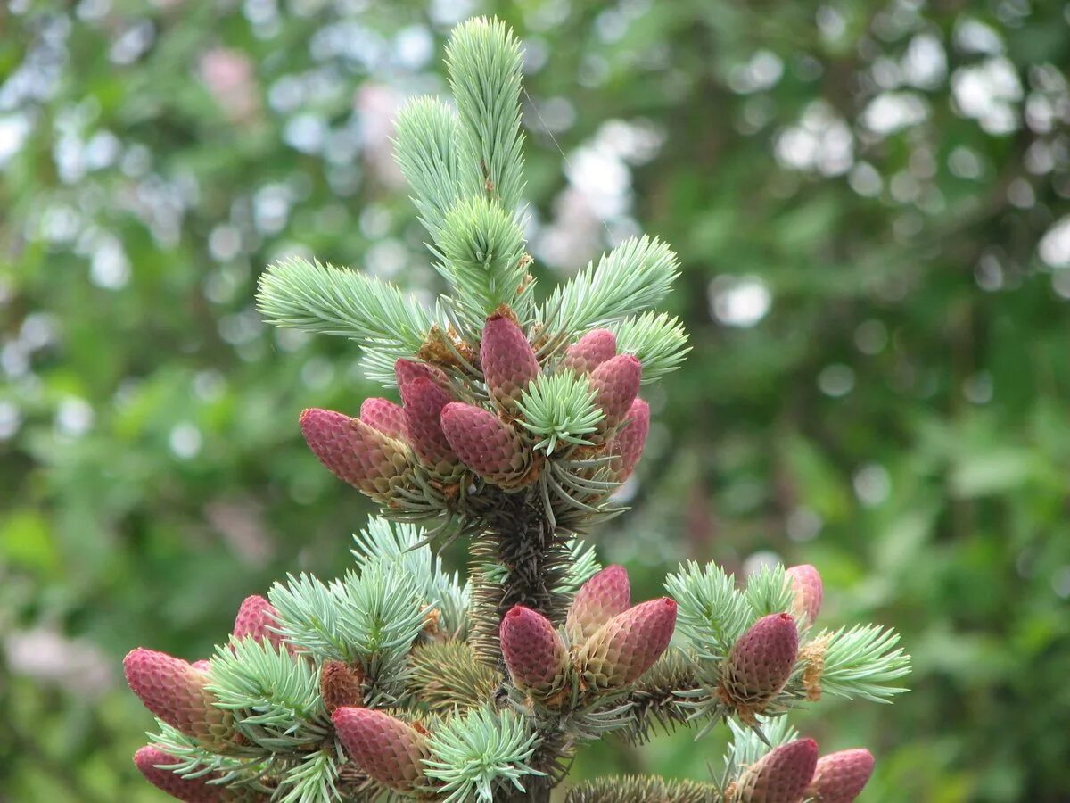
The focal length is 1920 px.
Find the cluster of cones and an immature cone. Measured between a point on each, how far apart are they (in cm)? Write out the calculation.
Cluster of cones: pixel (474, 428), depth ≈ 57.6 cm
Immature cone: pixel (177, 695), depth ≈ 58.6 cm
Gap in the image plane ≈ 12.2 cm
Depth gap = 58.6 - 57.6 = 1.0 cm
Total distance = √(gap in the image plane² + depth gap²) = √(12.2² + 1.0²) = 12.2 cm
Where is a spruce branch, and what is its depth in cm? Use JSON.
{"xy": [489, 105], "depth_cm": 63.8}
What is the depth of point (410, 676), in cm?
63.4
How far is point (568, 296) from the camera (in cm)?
64.6
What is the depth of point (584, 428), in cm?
57.8
